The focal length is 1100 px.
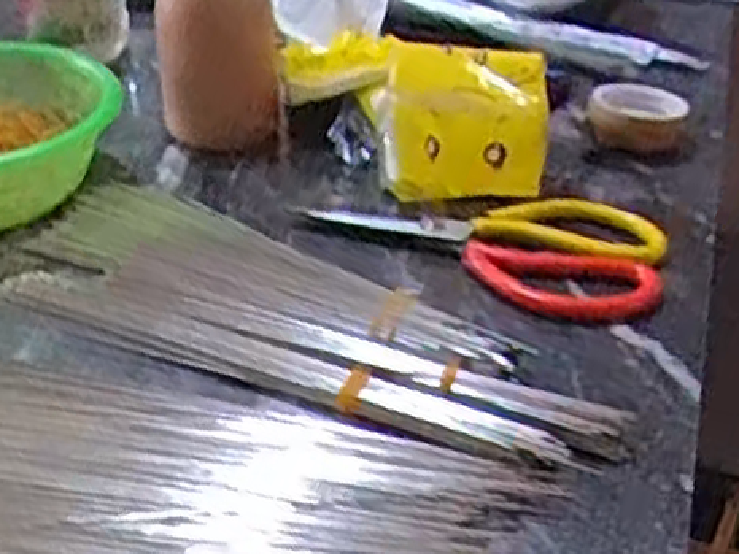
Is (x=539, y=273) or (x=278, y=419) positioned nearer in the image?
(x=278, y=419)

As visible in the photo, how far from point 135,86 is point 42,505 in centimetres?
63.6

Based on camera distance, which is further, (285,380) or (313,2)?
(313,2)

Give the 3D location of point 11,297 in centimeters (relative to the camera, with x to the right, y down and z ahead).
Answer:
(-20.1, 1.2, 61.6)

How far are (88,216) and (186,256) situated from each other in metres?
0.103

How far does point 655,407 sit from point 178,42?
0.480 m

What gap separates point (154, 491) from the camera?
459 mm

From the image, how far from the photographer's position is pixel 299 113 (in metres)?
0.818

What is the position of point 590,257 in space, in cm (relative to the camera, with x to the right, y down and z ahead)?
(12.2, -1.1, 61.2)

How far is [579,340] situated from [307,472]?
6.91 inches

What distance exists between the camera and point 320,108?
2.600 feet

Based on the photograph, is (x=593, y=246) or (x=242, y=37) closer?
(x=593, y=246)

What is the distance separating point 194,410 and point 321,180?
37.1 centimetres

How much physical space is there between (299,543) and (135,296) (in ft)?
0.709

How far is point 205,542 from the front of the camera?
43.1 centimetres

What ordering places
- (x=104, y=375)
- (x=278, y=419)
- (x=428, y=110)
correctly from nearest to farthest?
1. (x=278, y=419)
2. (x=104, y=375)
3. (x=428, y=110)

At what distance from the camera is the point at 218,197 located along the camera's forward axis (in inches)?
30.22

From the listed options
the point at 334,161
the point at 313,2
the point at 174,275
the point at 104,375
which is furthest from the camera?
the point at 313,2

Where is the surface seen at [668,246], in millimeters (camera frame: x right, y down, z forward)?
(170, -17, 634)

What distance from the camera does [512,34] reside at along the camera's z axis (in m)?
1.113

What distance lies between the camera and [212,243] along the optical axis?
63.0 centimetres

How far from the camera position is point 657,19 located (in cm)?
141.8

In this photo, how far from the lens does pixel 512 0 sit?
1.160 m
